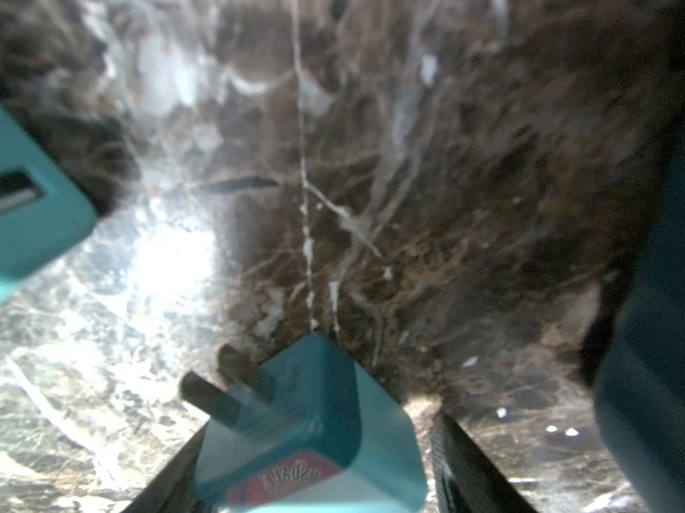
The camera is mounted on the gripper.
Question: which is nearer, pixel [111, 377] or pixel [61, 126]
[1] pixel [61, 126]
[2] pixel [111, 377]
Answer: 1

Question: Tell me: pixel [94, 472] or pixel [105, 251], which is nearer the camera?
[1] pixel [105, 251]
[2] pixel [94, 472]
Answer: 1

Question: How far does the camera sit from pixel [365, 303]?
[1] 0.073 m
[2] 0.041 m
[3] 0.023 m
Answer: 1

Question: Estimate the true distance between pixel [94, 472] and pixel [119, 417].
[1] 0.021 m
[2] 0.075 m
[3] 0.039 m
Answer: 3

